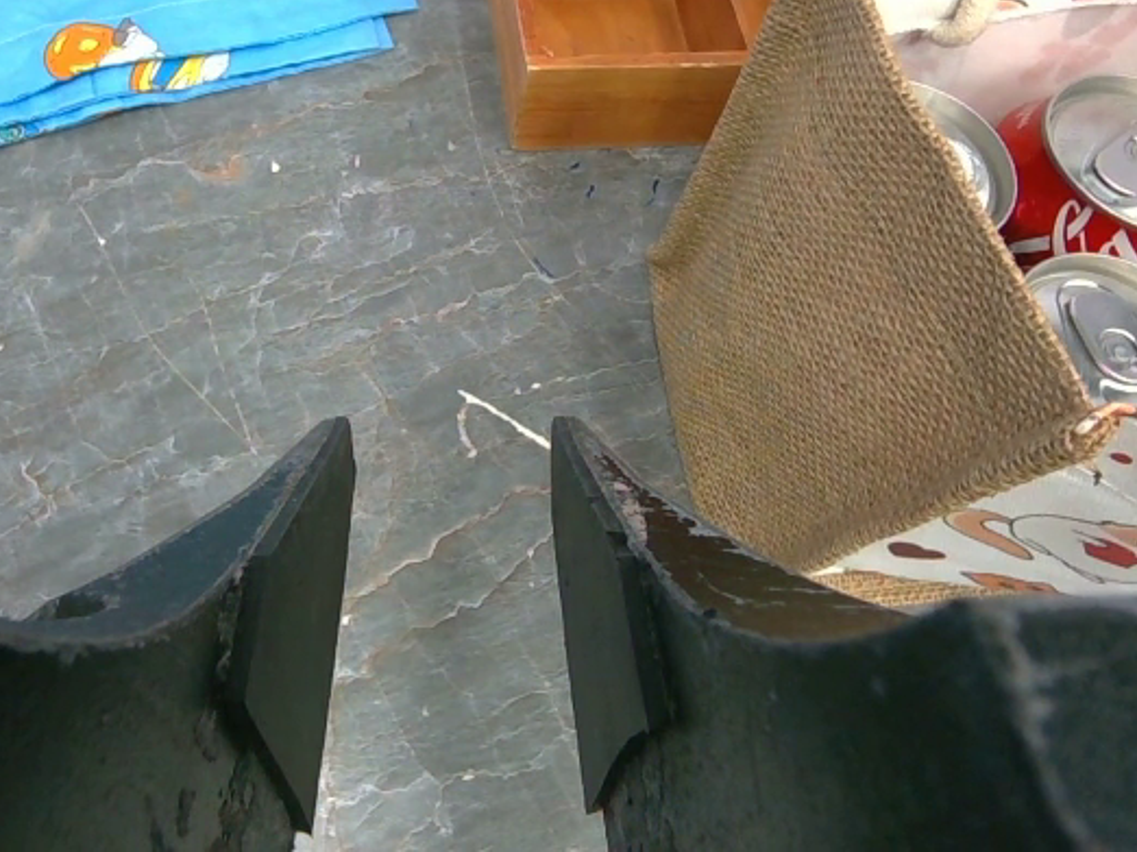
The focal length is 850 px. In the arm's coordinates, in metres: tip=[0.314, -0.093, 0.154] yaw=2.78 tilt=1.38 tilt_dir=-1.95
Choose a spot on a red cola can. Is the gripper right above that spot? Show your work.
Red cola can: pixel (1074, 142)
Where the gripper would land: (427, 596)
Gap right in the picture: about 0.167 m
Gap up in the picture: about 0.094 m
Picture right, in the arm's axes = (cos(yaw), sin(yaw)) = (cos(2.78), sin(2.78)) = (-0.935, 0.354)
Picture up, in the arm's axes = (-sin(yaw), cos(yaw)) = (-0.354, -0.935)
Move = gap right * picture right + gap up * picture up = 0.167 * (-0.935, 0.354) + 0.094 * (-0.354, -0.935) = (-0.189, -0.029) m
Target = tip + move = (0.314, -0.093) + (-0.189, -0.029) = (0.125, -0.122) m
Distance to move = sqrt((-0.189)^2 + (-0.029)^2) = 0.191 m
Lined up (within 0.02 m)? 0.191 >= 0.02, so no
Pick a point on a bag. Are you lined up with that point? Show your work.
Bag: pixel (867, 371)
Where the gripper would land: (427, 596)
Gap right in the picture: about 0.101 m
Gap up in the picture: about 0.032 m
Picture right, in the arm's axes = (cos(yaw), sin(yaw)) = (cos(2.78), sin(2.78)) = (-0.935, 0.354)
Picture up, in the arm's axes = (-sin(yaw), cos(yaw)) = (-0.354, -0.935)
Move = gap right * picture right + gap up * picture up = 0.101 * (-0.935, 0.354) + 0.032 * (-0.354, -0.935) = (-0.106, 0.006) m
Target = tip + move = (0.314, -0.093) + (-0.106, 0.006) = (0.208, -0.087) m
Distance to move = sqrt((-0.106)^2 + 0.006^2) = 0.106 m
Lined up (within 0.02 m)? 0.106 >= 0.02, so no
